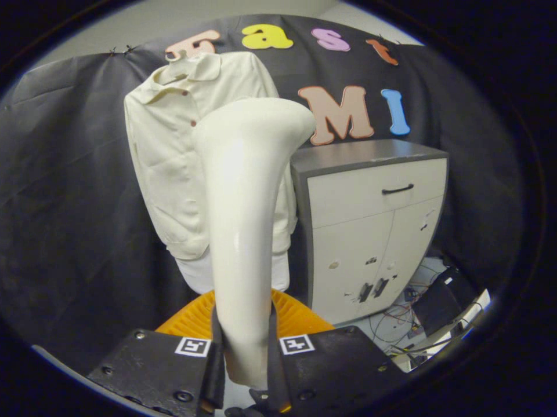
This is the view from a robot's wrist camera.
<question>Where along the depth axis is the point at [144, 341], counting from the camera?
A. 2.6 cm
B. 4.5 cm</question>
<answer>B. 4.5 cm</answer>
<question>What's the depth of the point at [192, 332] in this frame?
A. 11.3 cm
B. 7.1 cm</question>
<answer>B. 7.1 cm</answer>
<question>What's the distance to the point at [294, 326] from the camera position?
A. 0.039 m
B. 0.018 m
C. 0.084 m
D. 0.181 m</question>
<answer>C. 0.084 m</answer>
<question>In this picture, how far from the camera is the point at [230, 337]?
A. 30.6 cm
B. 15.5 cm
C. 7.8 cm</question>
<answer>C. 7.8 cm</answer>
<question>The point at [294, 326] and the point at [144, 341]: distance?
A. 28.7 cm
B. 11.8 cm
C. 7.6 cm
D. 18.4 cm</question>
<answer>C. 7.6 cm</answer>
